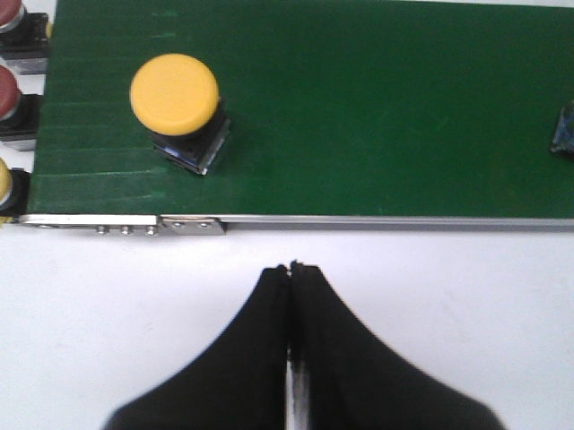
After a vertical flip (top swapped with bottom), which half of the image would the red button near column 9, row 85 be in, right or left?
Left

If something were placed exactly halfway between the red button near column 9, row 85 and the yellow button near column 174, row 93, would it appear to the left of the red button near column 9, row 85?
No

